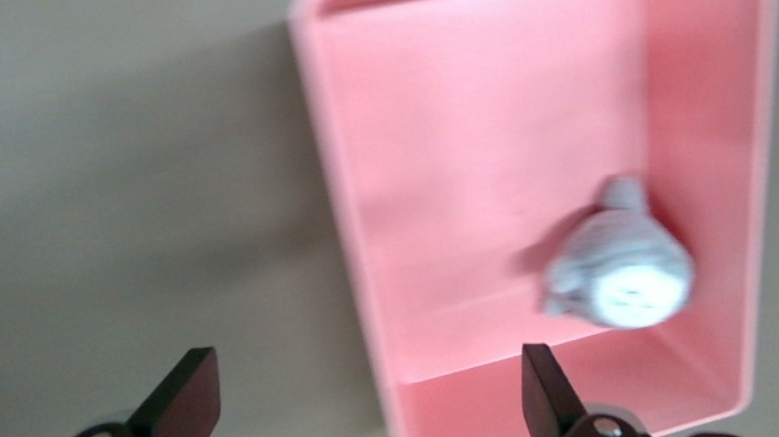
<question>What about the pink bin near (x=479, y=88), within 20 in of the jaw tips? Return JSON.</question>
<answer>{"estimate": true}</answer>
<question>What about the grey plush toy, within 20 in of the jaw tips? Return JSON.</question>
<answer>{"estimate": true}</answer>
